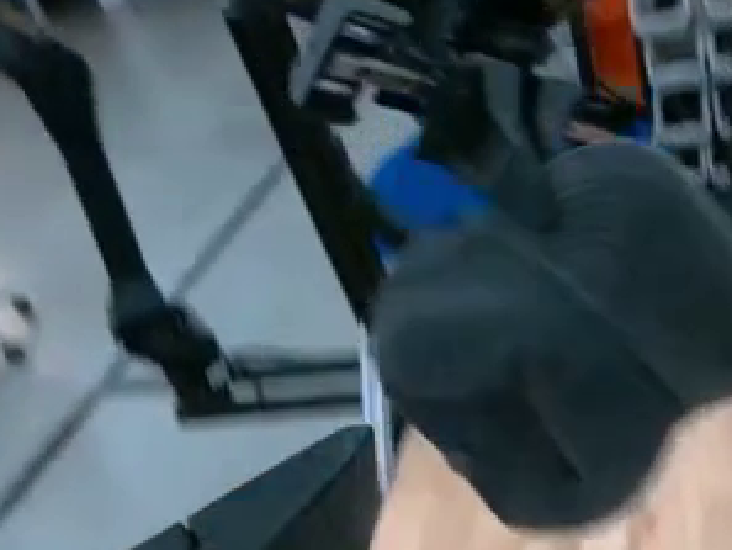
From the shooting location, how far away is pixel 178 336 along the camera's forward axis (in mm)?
867

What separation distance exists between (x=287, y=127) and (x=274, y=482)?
2.007ft

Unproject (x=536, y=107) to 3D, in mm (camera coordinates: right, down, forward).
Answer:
(74, -73, 341)

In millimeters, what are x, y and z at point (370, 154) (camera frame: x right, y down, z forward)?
(38, -530, 3586)

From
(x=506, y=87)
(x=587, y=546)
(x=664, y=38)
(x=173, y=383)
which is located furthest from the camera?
(x=664, y=38)

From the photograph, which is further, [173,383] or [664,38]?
[664,38]

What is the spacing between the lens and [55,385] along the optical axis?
316.4 cm

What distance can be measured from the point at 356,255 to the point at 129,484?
194.7 cm

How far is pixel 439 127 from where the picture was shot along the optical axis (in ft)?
1.170

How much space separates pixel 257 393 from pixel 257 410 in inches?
0.80

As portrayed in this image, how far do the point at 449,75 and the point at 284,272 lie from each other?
2.914 m

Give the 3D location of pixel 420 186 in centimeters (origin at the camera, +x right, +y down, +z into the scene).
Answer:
(18.7, -28.8, 262.6)

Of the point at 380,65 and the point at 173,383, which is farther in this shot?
the point at 173,383

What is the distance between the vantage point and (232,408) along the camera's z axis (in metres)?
0.927

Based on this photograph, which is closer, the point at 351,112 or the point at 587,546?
the point at 351,112

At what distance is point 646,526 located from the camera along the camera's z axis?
1.963ft

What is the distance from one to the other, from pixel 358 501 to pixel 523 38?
30.5cm

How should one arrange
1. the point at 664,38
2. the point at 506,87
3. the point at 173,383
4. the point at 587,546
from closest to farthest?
the point at 506,87, the point at 587,546, the point at 173,383, the point at 664,38

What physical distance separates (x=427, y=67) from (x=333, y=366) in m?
0.607

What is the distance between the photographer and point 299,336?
110.34 inches

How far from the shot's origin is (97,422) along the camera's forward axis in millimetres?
2816

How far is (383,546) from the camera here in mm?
690

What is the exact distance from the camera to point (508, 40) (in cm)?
35.6
